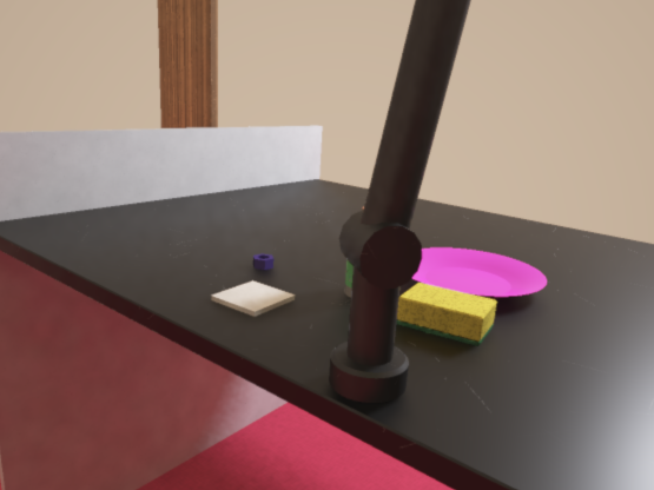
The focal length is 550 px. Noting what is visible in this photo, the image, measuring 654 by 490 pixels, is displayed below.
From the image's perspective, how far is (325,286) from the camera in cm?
84.8

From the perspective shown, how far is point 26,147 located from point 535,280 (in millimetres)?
1005

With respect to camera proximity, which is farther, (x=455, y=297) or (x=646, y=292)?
(x=646, y=292)

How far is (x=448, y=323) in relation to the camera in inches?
27.02

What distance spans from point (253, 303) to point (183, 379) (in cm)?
93.4

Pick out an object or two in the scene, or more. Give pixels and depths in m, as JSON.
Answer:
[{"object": "plate", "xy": [477, 273], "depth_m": 0.940}, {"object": "sponge", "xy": [447, 313], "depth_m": 0.684}, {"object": "tile", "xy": [252, 298], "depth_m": 0.767}]

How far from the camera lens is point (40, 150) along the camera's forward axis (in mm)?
1137

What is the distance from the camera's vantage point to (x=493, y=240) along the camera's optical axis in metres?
1.18

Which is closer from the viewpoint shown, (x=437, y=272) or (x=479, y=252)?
(x=437, y=272)

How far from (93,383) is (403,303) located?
965mm

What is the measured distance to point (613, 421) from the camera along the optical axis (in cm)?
53.0

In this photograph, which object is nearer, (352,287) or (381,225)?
(381,225)

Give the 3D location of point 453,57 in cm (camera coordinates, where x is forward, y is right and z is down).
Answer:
(47.7, 11.0, -16.4)

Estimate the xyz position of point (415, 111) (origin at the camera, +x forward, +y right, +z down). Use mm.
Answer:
(478, 78, -117)

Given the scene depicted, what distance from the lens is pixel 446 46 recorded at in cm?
46.7

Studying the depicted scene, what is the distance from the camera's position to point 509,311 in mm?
791

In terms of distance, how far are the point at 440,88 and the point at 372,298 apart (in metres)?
0.20

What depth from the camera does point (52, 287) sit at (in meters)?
1.22
